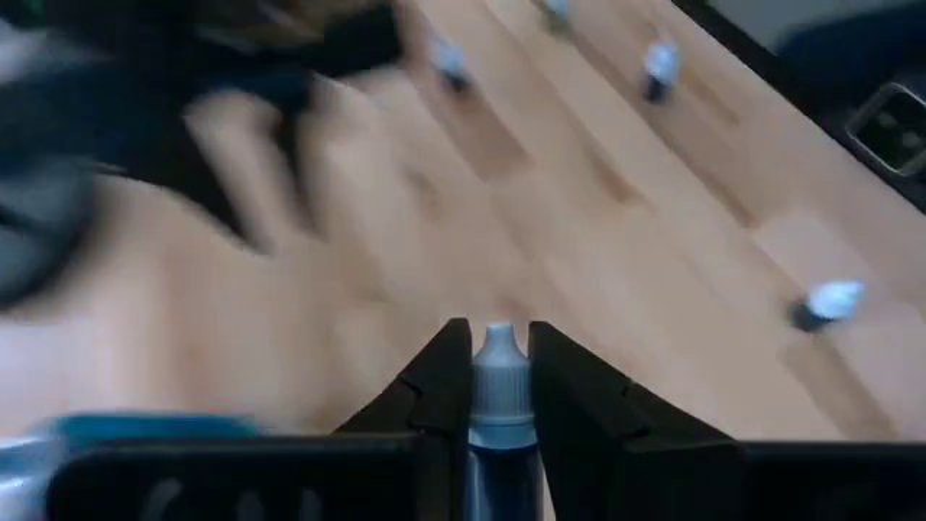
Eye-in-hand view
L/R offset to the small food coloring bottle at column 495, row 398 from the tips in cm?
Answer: 0.4 left
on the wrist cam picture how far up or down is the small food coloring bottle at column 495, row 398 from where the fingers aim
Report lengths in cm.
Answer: 0.2 down
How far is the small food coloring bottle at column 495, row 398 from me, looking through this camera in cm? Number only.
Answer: 9.4
